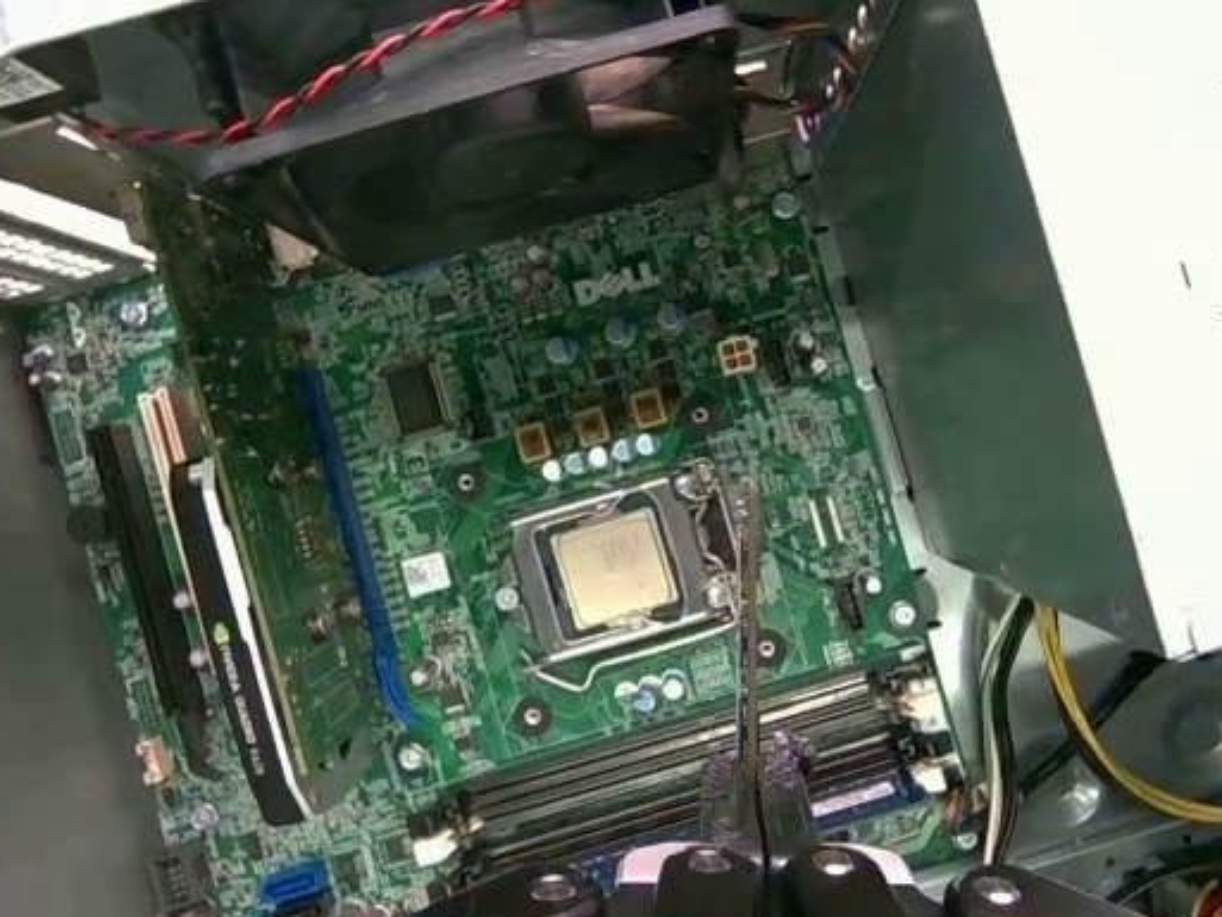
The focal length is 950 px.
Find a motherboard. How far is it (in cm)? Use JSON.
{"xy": [413, 525], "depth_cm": 29.1}
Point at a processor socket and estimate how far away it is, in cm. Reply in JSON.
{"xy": [618, 565], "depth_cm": 28.6}
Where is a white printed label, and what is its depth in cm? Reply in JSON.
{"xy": [5, 84], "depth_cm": 14.6}
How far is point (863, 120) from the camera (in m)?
0.237
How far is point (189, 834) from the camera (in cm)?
28.6
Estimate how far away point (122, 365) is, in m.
0.290
